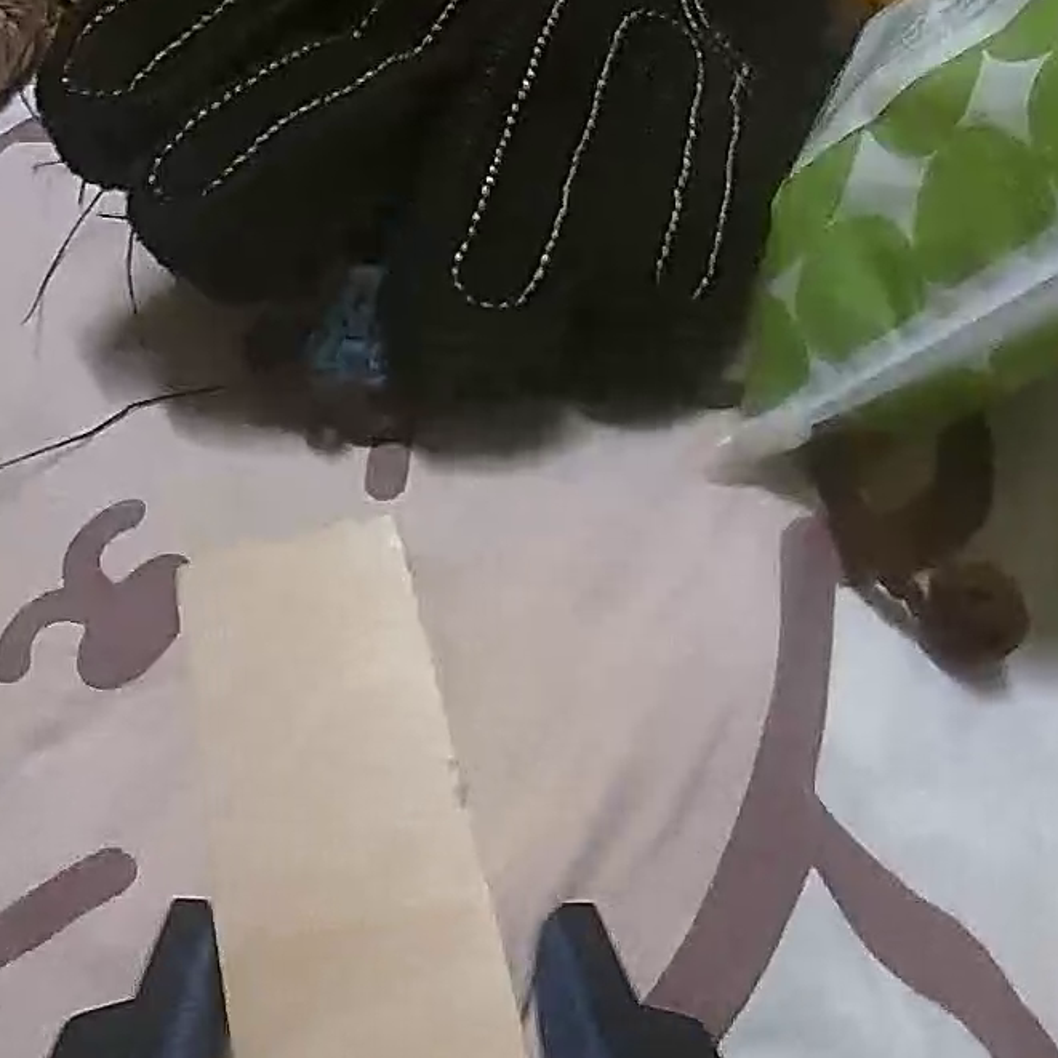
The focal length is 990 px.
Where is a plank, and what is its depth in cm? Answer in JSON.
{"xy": [380, 908], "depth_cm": 10.9}
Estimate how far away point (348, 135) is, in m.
0.14
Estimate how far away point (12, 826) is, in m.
0.14
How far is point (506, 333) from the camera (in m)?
0.15
